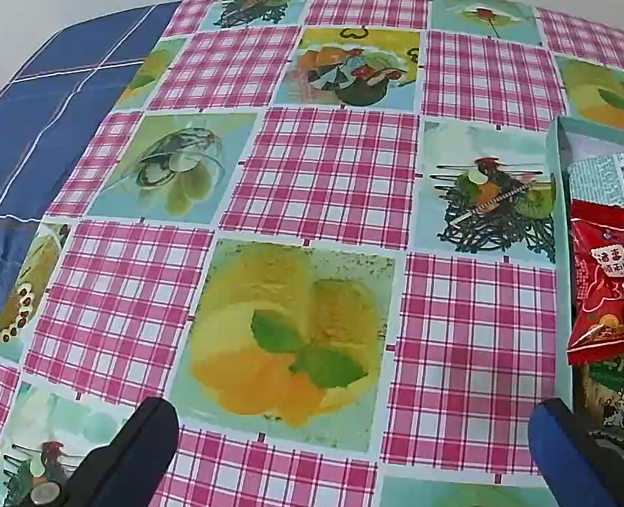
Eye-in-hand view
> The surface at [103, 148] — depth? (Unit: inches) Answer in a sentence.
The camera sees the surface at [103, 148] at a depth of 14.0in.
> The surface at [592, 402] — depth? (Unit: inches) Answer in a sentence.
The camera sees the surface at [592, 402] at a depth of 6.8in.
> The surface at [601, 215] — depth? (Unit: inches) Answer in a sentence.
The camera sees the surface at [601, 215] at a depth of 6.9in.
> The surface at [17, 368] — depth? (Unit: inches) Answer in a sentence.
The camera sees the surface at [17, 368] at a depth of 9.8in.
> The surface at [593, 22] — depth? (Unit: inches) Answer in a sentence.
The camera sees the surface at [593, 22] at a depth of 14.6in.
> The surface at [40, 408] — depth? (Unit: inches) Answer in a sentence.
The camera sees the surface at [40, 408] at a depth of 9.1in.
